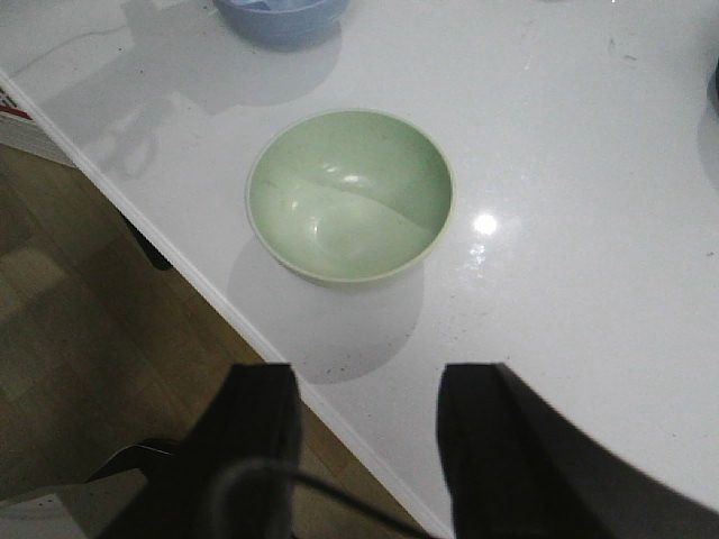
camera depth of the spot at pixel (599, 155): 44 cm
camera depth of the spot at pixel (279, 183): 37 cm
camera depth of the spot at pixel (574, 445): 8 cm
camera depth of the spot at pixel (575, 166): 43 cm
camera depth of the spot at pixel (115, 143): 44 cm
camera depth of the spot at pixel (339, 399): 35 cm
